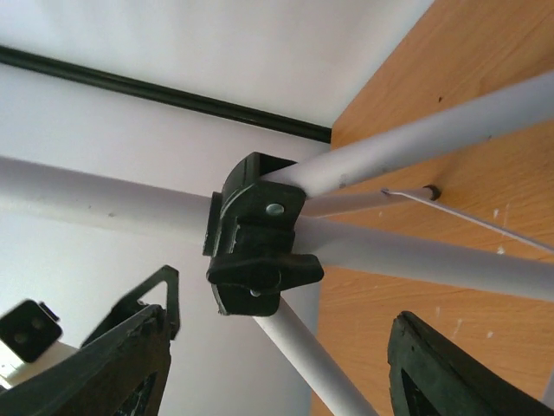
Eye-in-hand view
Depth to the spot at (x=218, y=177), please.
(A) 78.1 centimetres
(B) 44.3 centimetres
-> (A)
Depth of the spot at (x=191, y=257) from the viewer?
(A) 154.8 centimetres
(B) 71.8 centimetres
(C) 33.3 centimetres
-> (B)
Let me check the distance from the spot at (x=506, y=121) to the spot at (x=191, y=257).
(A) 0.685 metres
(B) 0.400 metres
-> (A)
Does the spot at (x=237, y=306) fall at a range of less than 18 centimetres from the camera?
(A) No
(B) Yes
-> (B)
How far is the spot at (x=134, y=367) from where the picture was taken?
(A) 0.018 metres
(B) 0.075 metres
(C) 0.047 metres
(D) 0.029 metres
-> (B)
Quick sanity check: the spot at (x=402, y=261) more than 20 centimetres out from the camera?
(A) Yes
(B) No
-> (B)
